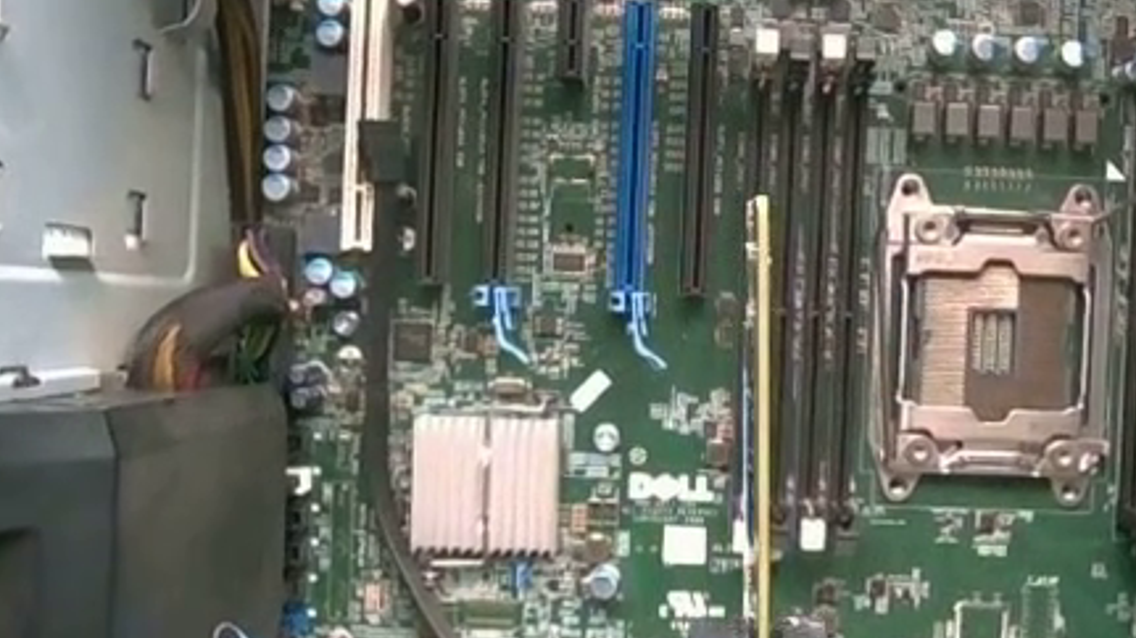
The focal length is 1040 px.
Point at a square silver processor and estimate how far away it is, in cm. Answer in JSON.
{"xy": [989, 380], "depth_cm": 33.3}
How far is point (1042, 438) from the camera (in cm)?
33.2
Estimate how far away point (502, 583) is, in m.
0.33
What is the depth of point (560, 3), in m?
0.32
